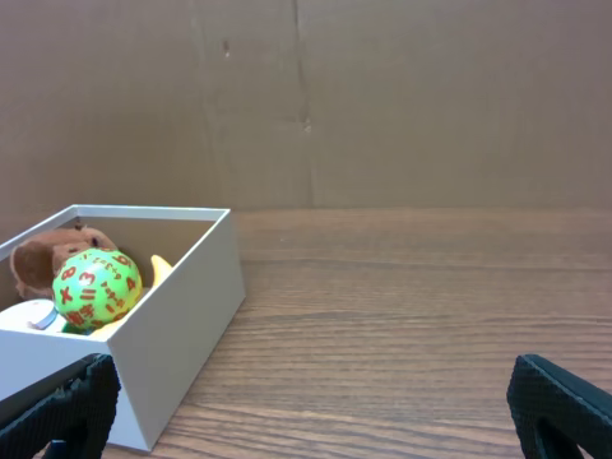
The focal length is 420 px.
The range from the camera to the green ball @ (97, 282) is 31.2 cm.
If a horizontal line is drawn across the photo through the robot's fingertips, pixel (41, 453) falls below it.
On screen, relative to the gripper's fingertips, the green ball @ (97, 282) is higher.
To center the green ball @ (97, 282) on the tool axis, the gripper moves 16.1 cm to the left and 9.6 cm down.
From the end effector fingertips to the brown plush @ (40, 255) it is 34.5 cm.
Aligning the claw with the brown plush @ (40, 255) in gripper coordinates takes 23.1 cm to the left and 9.7 cm down.
